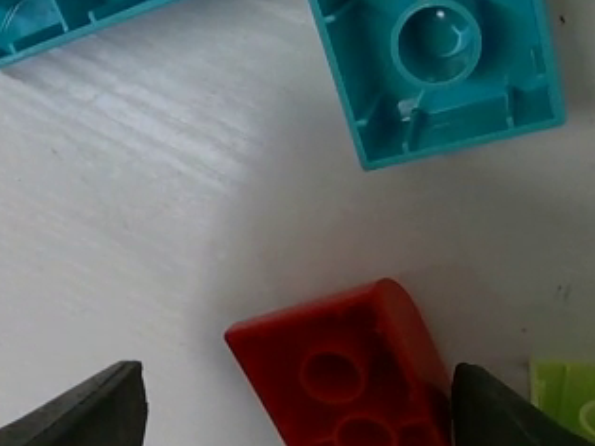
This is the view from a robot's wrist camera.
Q1. please estimate depth for the point at column 70, row 104
In mm, please. Tell me briefly.
A1. The depth is 153 mm.

Q2. please estimate depth for the point at column 152, row 157
In mm, please. Tell me briefly.
A2. The depth is 153 mm.

Q3. please estimate depth for the point at column 541, row 59
In mm, please. Tell me briefly.
A3. The depth is 107 mm.

Q4. please estimate depth for the point at column 225, row 324
In mm, please. Tell me briefly.
A4. The depth is 167 mm.

